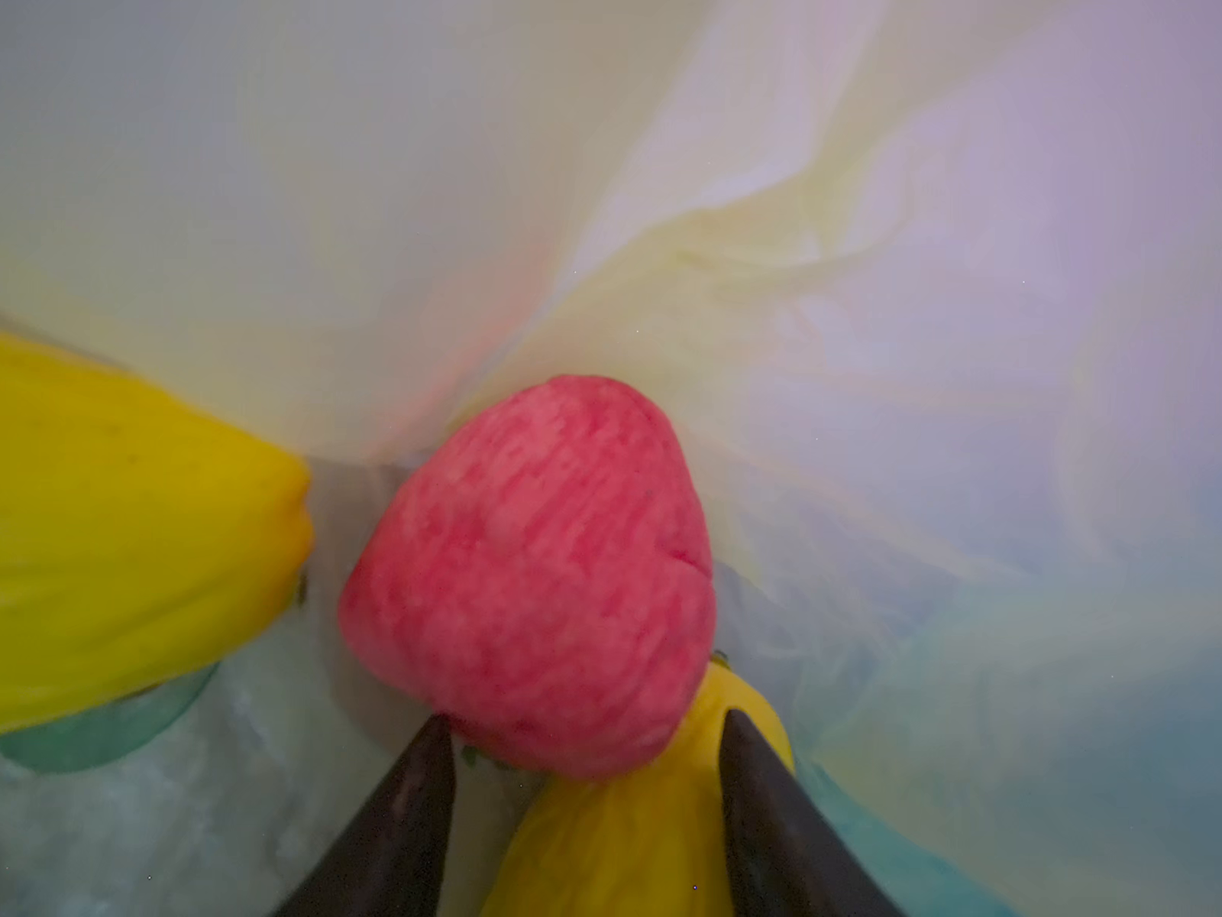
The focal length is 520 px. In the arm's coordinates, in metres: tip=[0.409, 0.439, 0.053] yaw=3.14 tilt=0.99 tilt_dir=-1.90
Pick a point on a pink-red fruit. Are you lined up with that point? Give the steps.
Pink-red fruit: pixel (528, 579)
Where the gripper would land if lowered straight down: (576, 740)
Gap right in the picture ≈ -0.018 m
Gap up in the picture ≈ 0.022 m
Picture right, in the arm's axes = (cos(yaw), sin(yaw)) = (cos(3.14), sin(3.14)) = (-1.000, 0.002)
Picture up, in the arm's axes = (-sin(yaw), cos(yaw)) = (-0.002, -1.000)
Move = gap right * picture right + gap up * picture up = -0.018 * (-1.000, 0.002) + 0.022 * (-0.002, -1.000) = (0.018, -0.022) m
New position = tip + move = (0.409, 0.439) + (0.018, -0.022) = (0.427, 0.417) m
Distance to move = sqrt(0.018^2 + (-0.022)^2) = 0.028 m
Lined up (within 0.02 m)? 0.028 >= 0.02, so no
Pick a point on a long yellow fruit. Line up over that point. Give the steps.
Long yellow fruit: pixel (45, 532)
Where the gripper would land if lowered straight down: (576, 740)
Gap right in the picture ≈ -0.078 m
Gap up in the picture ≈ 0.023 m
Picture right, in the arm's axes = (cos(yaw), sin(yaw)) = (cos(3.14), sin(3.14)) = (-1.000, 0.002)
Picture up, in the arm's axes = (-sin(yaw), cos(yaw)) = (-0.002, -1.000)
Move = gap right * picture right + gap up * picture up = -0.078 * (-1.000, 0.002) + 0.023 * (-0.002, -1.000) = (0.078, -0.023) m
New position = tip + move = (0.409, 0.439) + (0.078, -0.023) = (0.487, 0.416) m
Distance to move = sqrt(0.078^2 + (-0.023)^2) = 0.081 m
Already lined up (within 0.02 m)? 0.081 >= 0.02, so no
